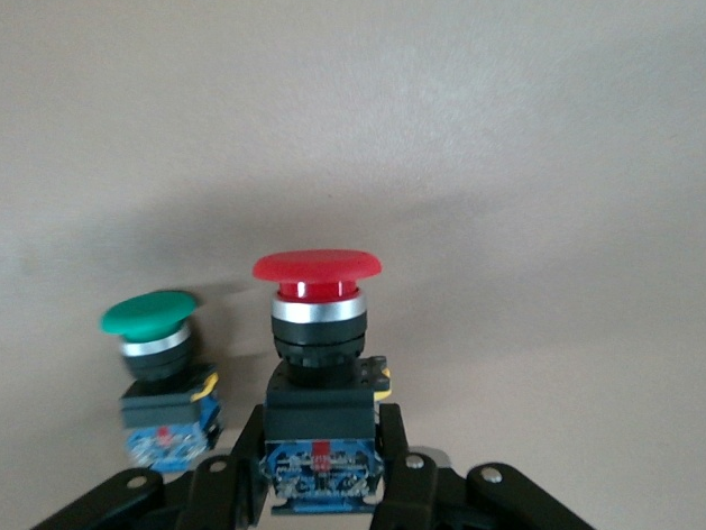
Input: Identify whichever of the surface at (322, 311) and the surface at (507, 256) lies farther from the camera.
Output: the surface at (507, 256)
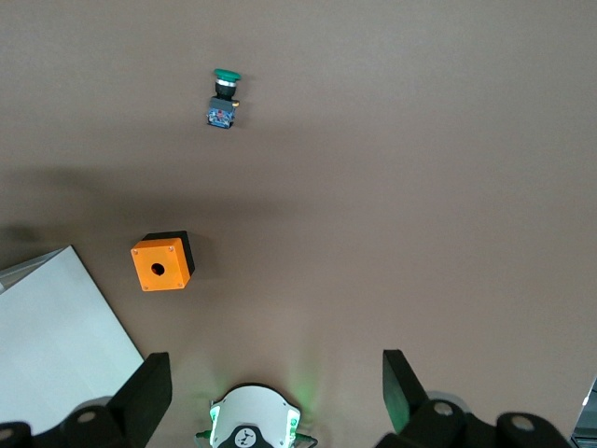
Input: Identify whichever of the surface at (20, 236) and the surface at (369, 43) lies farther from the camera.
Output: the surface at (20, 236)
